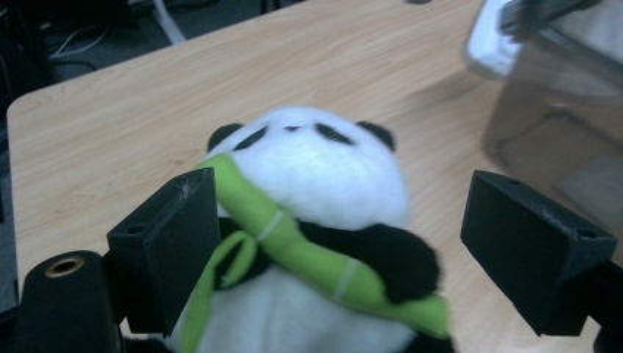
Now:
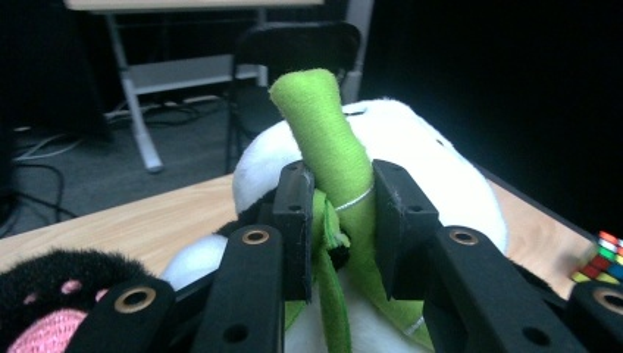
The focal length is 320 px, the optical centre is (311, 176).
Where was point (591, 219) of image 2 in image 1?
out of view
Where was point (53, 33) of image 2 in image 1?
out of view
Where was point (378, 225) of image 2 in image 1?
on the gripper
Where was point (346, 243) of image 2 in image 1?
moved
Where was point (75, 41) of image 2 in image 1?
out of view
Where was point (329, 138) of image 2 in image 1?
moved
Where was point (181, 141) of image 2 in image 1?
[208, 25]
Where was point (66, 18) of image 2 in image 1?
out of view
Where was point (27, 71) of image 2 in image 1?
out of view
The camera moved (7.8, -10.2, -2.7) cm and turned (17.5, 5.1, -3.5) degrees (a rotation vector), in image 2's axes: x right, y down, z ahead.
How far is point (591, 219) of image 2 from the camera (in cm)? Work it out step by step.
Match in image 1: out of view, so can't triangulate
Depth ≈ 81.7 cm
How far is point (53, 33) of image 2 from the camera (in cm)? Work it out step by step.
Match in image 1: out of view, so can't triangulate
Depth ≈ 125.6 cm
